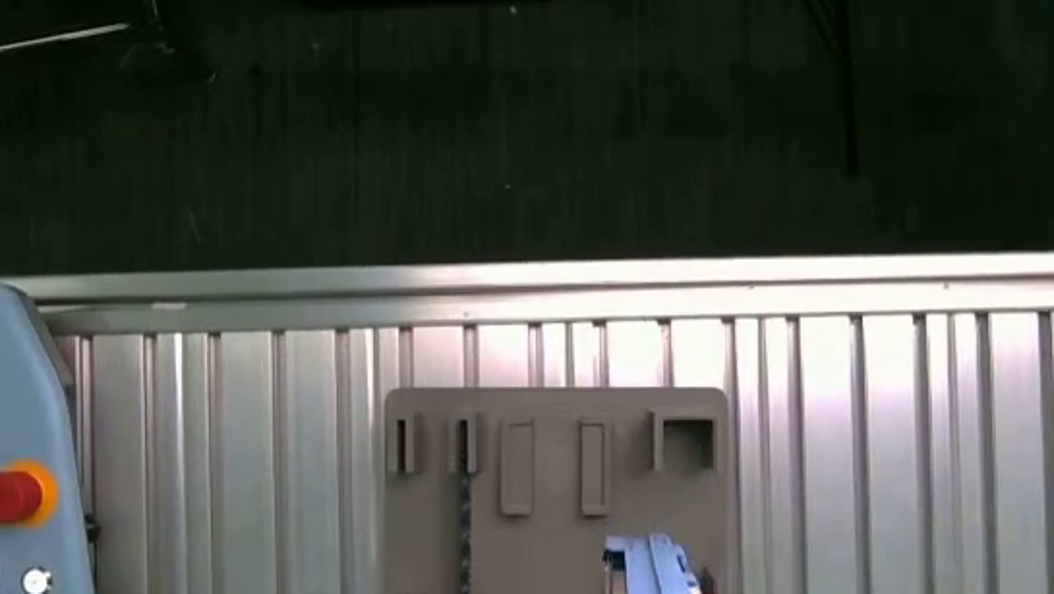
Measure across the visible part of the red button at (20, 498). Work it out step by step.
True size ≈ 2.7 cm
Opposite edges: (20, 471), (20, 521)
Size in the image = 521 - 471 = 50 px
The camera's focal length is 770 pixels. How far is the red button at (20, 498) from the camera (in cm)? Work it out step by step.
Depth = focal length × true size / size in the image = 770 × 2.7 / 50 = 41.6 cm
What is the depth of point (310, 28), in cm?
130.2
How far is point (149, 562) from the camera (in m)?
0.466
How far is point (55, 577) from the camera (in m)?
0.423
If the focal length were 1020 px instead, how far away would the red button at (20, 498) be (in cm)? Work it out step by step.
Depth = focal length × true size / size in the image = 1020 × 2.7 / 50 = 55.1 cm
